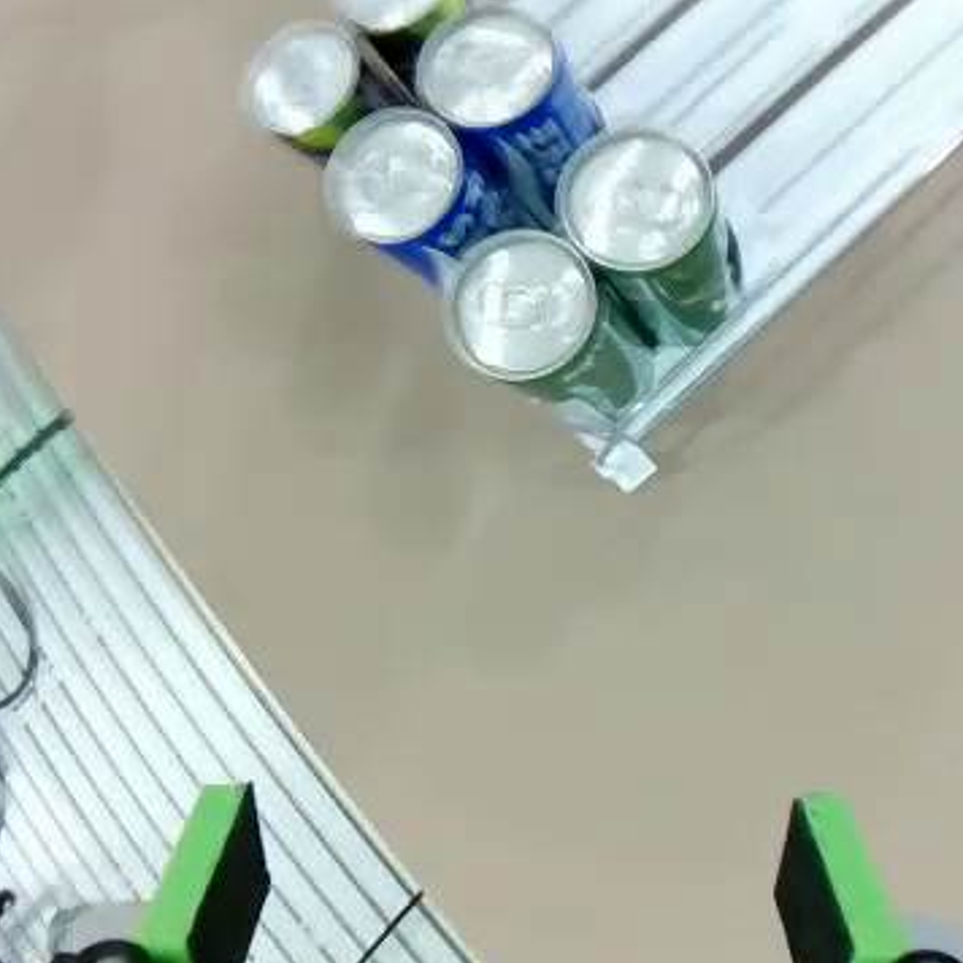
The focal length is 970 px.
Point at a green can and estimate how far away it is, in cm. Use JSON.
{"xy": [528, 320], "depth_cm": 32.1}
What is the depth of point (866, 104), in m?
0.409
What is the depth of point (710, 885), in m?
0.442
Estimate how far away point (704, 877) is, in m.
0.442
